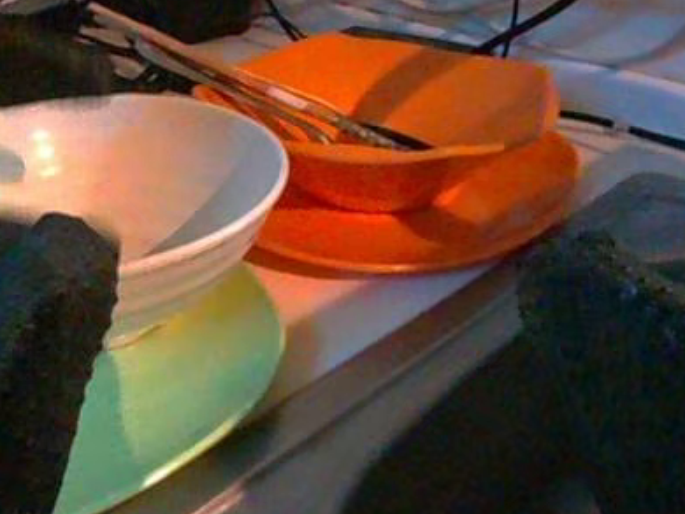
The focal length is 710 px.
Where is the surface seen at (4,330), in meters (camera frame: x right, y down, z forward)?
(-0.034, 0.007, 0.068)

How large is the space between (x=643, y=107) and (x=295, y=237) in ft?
0.881

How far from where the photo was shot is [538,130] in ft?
1.194

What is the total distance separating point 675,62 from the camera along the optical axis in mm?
462

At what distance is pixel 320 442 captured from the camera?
25.6 centimetres

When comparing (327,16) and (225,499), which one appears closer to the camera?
(225,499)

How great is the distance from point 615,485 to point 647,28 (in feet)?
1.466

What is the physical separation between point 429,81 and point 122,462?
30.7cm

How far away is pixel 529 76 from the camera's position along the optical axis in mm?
407

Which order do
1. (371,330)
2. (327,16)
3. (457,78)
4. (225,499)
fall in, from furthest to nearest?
(327,16) → (457,78) → (371,330) → (225,499)

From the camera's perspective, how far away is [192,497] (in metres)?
0.231

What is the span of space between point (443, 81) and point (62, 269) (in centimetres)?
38.9

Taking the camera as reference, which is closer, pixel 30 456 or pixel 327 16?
pixel 30 456

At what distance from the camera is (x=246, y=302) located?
30.0 cm

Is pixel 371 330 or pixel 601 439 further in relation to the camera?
pixel 371 330

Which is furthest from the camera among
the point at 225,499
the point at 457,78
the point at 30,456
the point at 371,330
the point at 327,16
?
the point at 327,16

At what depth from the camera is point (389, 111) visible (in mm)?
460

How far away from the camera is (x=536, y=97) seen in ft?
1.302

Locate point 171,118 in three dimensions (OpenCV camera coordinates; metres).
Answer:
(-0.081, -0.065, 0.324)

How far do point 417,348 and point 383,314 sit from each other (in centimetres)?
2.7

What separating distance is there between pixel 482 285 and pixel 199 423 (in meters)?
0.159

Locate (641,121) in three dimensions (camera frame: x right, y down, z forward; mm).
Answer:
(197, -90, 481)

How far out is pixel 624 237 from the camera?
38.7 centimetres
